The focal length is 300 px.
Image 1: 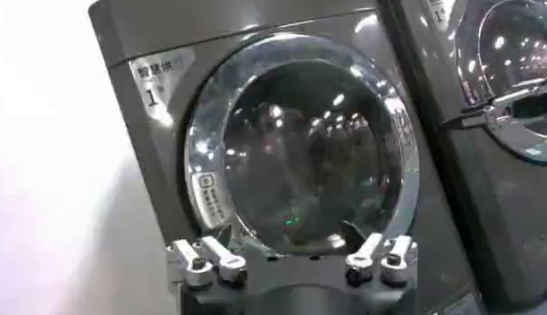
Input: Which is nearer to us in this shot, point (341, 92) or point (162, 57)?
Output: point (162, 57)
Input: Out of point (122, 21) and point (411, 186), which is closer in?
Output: point (122, 21)
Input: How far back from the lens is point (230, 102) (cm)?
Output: 60.4
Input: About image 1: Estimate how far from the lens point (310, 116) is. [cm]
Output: 71.1
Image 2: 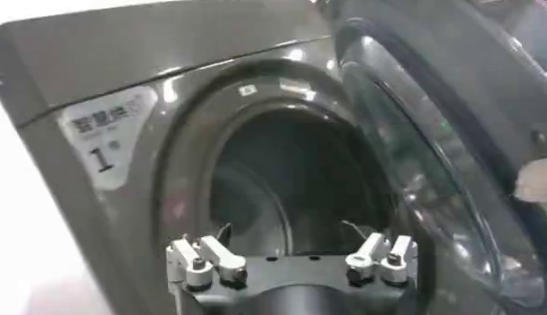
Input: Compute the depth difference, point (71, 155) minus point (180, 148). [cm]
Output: -6.7
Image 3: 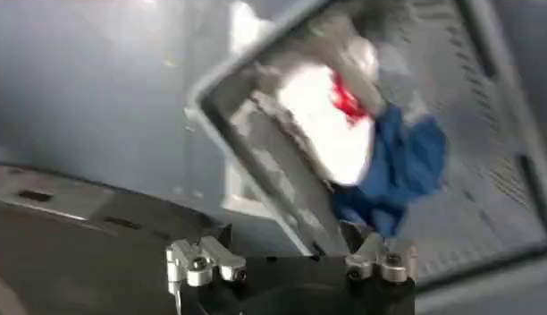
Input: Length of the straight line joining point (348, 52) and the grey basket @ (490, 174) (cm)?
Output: 24.4
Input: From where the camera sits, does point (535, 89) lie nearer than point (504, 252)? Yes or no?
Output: yes
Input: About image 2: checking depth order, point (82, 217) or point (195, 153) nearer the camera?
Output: point (82, 217)
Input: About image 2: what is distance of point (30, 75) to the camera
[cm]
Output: 38.2
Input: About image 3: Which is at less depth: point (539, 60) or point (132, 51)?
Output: point (539, 60)
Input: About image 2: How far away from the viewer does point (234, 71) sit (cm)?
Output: 52.8
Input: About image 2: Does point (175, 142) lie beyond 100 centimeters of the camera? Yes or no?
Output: no
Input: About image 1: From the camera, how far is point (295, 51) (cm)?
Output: 64.3
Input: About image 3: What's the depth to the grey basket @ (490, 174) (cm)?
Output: 37.6
